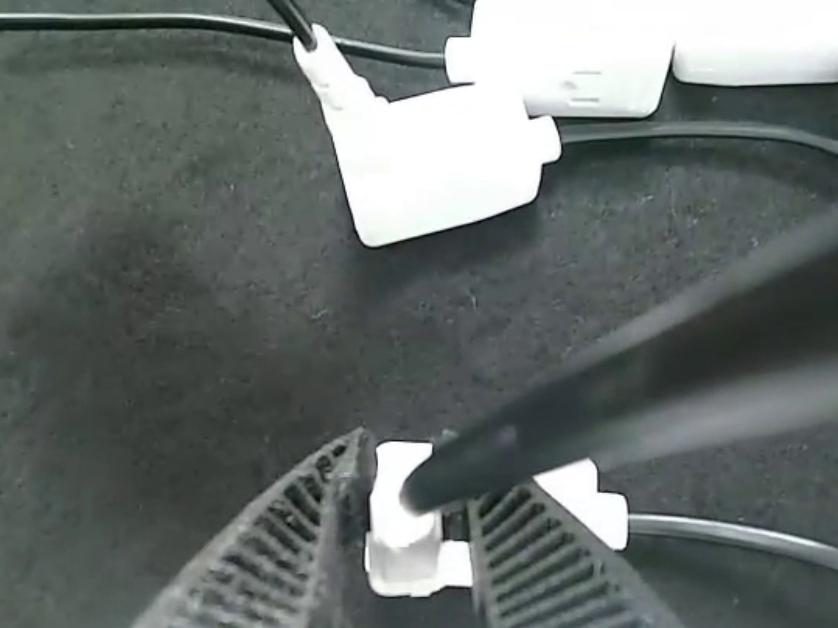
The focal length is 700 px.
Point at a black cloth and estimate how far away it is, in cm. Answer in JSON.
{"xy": [182, 317], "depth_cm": 18.3}
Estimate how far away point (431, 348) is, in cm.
17.9
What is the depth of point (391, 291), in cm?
18.3
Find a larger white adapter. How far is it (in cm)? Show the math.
Position in the image: (591, 58)
Edge pixels: (446, 58), (670, 58)
Size in pixels = 670 - 446 = 224 px
True size ≈ 5.6 cm
Depth = focal length * true size / size in pixels = 700 * 5.6 / 224 = 17.5 cm
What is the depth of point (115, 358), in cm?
18.0
